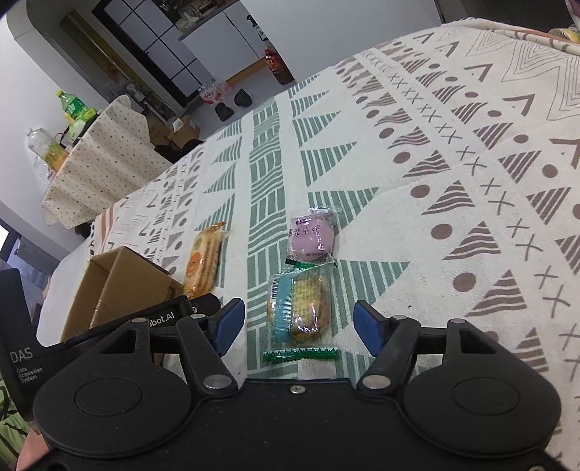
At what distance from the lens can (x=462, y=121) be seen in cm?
22.8

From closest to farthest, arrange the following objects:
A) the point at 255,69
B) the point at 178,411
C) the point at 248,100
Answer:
the point at 178,411, the point at 248,100, the point at 255,69

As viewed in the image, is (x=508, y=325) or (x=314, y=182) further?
(x=314, y=182)

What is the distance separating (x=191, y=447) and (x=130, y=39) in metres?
3.613

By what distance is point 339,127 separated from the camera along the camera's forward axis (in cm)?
33.1

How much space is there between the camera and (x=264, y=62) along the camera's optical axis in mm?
2164

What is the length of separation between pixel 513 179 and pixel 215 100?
257.6cm

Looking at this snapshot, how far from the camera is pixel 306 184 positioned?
0.303m

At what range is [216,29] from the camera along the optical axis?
184.1 cm

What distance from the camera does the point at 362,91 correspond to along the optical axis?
1.132 feet

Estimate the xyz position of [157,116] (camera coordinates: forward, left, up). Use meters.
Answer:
(2.596, 1.616, 1.412)

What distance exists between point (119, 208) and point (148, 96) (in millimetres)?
2711

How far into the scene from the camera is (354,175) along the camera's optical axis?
272 mm

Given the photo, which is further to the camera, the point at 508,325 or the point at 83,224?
the point at 83,224

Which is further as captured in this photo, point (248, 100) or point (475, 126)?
point (248, 100)

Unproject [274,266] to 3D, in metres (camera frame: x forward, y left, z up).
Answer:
(0.264, 0.023, -0.028)

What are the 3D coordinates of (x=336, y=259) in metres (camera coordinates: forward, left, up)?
(0.231, -0.034, -0.018)

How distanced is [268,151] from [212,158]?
160 mm

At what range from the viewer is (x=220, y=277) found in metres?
0.295

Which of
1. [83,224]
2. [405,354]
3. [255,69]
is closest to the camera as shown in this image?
[405,354]

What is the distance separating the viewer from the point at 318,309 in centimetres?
18.9

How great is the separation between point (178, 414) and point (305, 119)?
1.326 feet

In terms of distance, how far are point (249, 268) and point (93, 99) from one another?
190.7 cm
